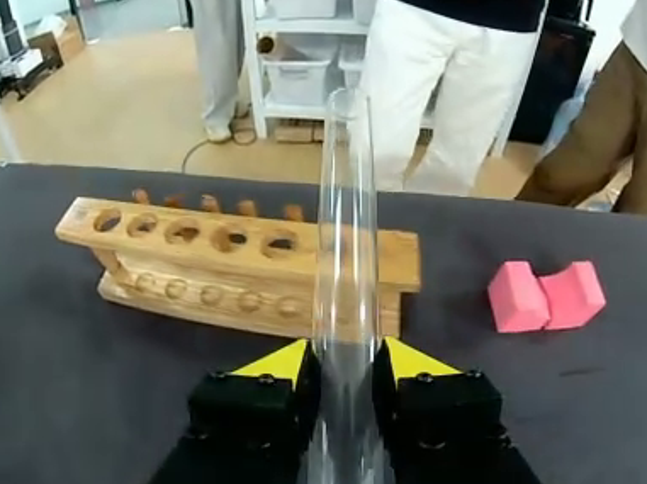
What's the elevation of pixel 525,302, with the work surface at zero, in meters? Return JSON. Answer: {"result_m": 0.036}
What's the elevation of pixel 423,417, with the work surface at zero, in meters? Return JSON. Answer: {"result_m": 0.159}
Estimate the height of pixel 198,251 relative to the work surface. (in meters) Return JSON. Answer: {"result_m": 0.084}
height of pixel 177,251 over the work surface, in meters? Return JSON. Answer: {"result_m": 0.084}
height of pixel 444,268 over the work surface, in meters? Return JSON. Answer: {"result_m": 0.000}
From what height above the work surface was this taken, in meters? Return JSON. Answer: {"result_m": 0.237}
